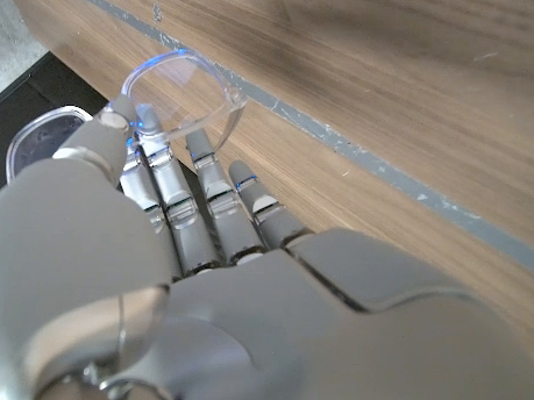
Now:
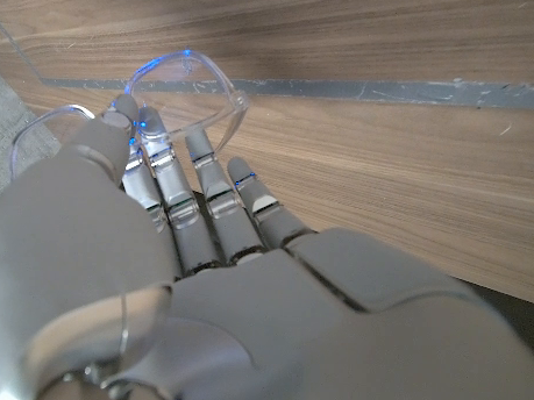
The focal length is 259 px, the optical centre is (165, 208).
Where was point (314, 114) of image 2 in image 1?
[248, 108]
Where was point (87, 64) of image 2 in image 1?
out of view
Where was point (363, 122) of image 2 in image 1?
[278, 129]
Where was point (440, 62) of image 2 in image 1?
[329, 104]
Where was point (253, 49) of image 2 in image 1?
[213, 27]
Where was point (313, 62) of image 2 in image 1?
[254, 62]
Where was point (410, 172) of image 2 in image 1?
[300, 181]
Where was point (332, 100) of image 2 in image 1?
[261, 101]
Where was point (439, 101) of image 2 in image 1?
[324, 134]
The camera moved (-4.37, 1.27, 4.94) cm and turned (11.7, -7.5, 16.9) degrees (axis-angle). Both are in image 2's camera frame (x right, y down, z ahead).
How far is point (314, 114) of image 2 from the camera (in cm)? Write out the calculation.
Same point in image 1: (248, 108)
Lens distortion: small, but non-square pixels can throw off triangulation
Depth by eye ≈ 28.4 cm
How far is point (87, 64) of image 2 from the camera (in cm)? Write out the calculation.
Same point in image 1: out of view, so can't triangulate
Depth by eye ≈ 44.8 cm
